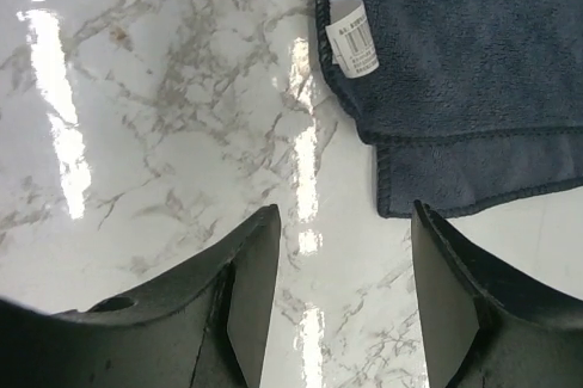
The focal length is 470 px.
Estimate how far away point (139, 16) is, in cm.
15.8
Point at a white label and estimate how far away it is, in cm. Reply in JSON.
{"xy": [348, 34], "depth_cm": 17.2}
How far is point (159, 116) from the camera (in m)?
0.171
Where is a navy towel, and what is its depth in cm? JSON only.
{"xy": [545, 6], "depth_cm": 20.7}
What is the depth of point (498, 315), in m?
0.067
